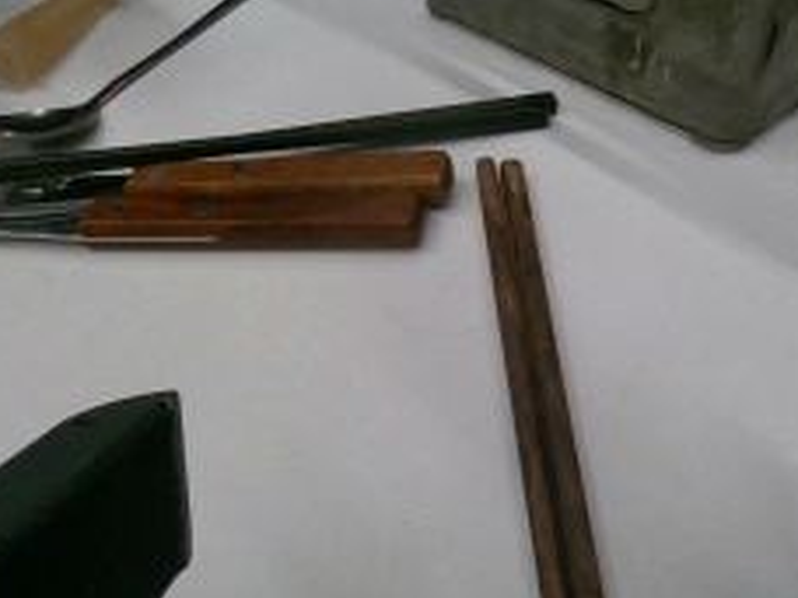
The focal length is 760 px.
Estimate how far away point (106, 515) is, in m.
0.072
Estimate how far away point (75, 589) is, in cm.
6.7
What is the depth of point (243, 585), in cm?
15.0
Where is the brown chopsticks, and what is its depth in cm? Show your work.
Location: (544, 466)
Edge pixels: (522, 475), (577, 465)
Size in the image = sqrt((577 - 522)^2 + (475 - 465)^2) = 56 px
Real size: about 1.2 cm
Depth = focal length * real size / size in the image = 760 * 1.2 / 56 = 16.3 cm
